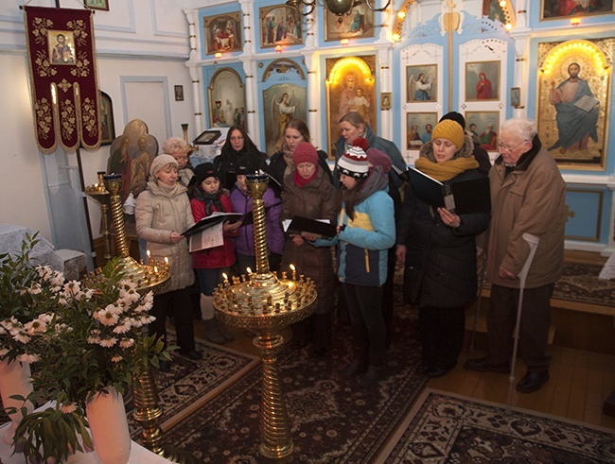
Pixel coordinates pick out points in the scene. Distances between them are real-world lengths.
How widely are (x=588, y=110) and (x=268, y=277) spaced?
573cm

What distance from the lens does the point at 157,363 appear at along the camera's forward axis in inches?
83.4

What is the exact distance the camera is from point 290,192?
4.61 meters

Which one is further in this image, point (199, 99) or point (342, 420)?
point (199, 99)

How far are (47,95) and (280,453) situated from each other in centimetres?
612

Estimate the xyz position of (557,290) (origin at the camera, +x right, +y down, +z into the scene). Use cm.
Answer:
(245, 57, 558)

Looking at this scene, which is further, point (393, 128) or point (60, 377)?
point (393, 128)

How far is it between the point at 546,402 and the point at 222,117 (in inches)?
298

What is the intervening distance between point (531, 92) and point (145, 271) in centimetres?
585

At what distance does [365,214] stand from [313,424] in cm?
155

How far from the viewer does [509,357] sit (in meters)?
4.59

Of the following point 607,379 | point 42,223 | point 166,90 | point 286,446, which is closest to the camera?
point 286,446

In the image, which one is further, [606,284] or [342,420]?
[606,284]

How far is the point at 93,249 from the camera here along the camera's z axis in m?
8.24

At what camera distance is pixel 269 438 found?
108 inches

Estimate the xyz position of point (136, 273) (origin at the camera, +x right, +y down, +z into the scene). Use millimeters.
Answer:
(-858, 209, 2859)

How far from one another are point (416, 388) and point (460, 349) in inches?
19.7

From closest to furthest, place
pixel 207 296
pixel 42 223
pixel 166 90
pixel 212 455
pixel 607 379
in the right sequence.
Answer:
pixel 212 455 → pixel 607 379 → pixel 207 296 → pixel 42 223 → pixel 166 90

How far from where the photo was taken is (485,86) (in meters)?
7.37

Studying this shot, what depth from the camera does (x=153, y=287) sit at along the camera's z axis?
9.24 ft

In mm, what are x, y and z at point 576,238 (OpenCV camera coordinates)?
(3335, 82, 7055)

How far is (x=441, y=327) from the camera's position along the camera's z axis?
448cm

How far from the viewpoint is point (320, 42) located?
339 inches
